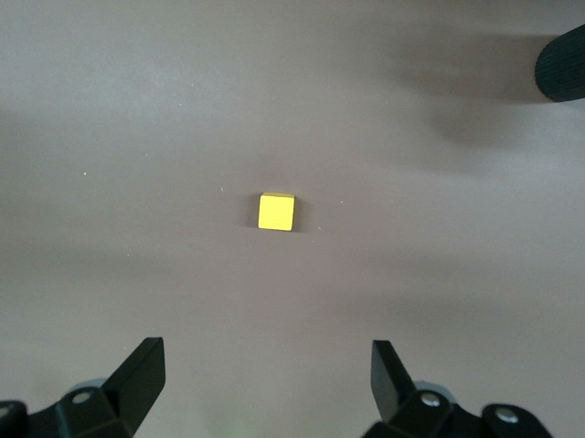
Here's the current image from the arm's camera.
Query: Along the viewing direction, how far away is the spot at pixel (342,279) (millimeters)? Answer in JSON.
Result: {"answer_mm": 591}
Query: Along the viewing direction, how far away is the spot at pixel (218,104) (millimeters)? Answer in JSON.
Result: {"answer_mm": 539}
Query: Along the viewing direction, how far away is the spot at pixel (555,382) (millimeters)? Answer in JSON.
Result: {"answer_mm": 625}
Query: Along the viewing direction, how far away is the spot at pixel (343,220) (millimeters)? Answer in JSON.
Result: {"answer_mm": 573}
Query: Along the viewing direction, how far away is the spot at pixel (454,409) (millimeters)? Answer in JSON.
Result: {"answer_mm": 104}
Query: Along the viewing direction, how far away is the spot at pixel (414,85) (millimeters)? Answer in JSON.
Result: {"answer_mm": 532}
